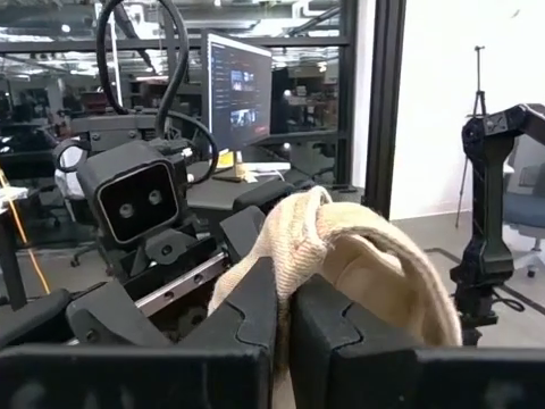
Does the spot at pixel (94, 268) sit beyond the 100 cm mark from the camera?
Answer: Yes
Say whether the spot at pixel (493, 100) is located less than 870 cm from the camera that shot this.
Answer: Yes
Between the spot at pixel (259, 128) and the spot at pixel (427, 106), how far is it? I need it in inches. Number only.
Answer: 100.0
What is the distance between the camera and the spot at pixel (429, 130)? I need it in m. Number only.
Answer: 3.626
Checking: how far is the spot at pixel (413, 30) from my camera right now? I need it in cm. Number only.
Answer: 331.6
